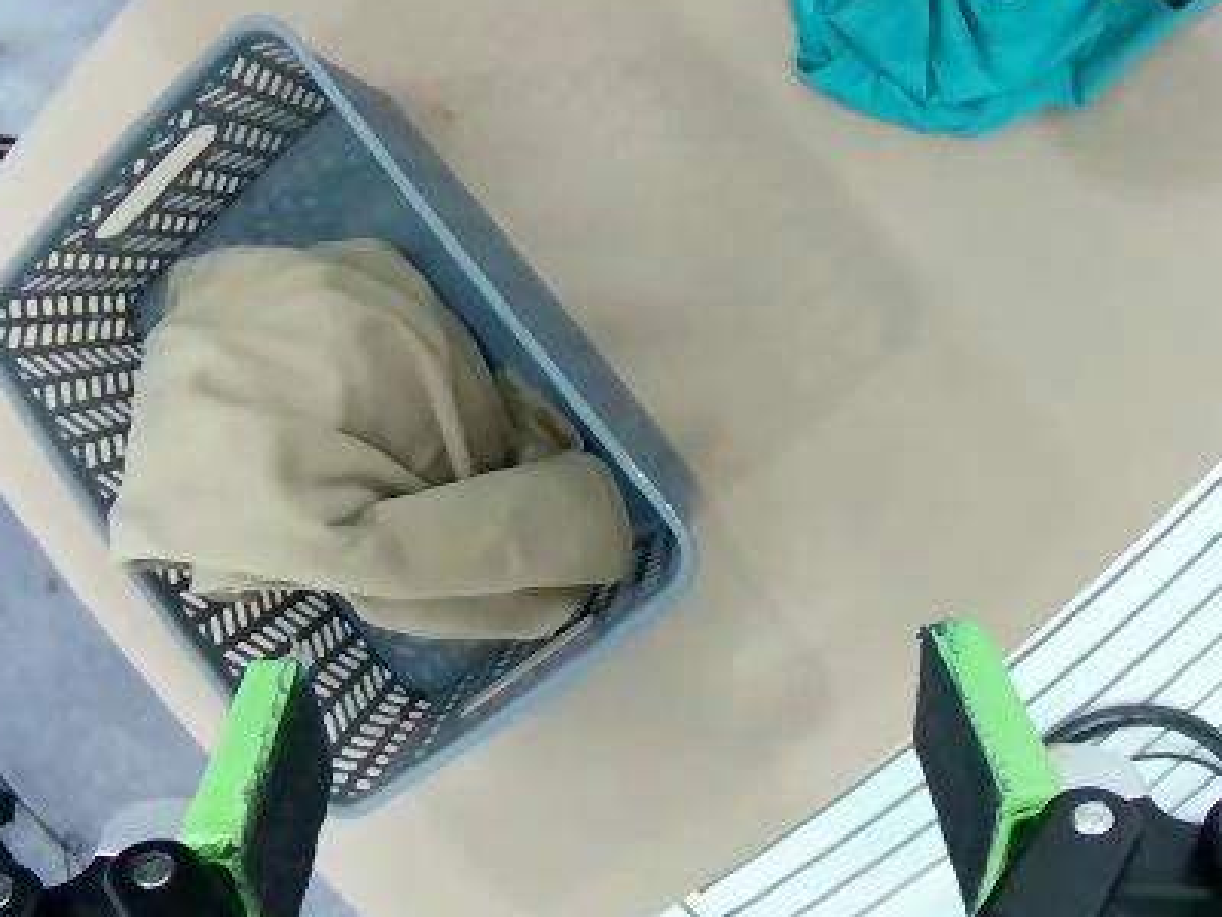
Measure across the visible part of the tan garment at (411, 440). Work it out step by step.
Physical size ~ 21.5 cm
Endpoints: (140, 387), (613, 481)
Apparent size = sqrt((613 - 140)**2 + (481 - 387)**2) = 482 px
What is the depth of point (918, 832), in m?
0.68
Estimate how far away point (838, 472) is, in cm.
53.8
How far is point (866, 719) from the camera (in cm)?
54.1
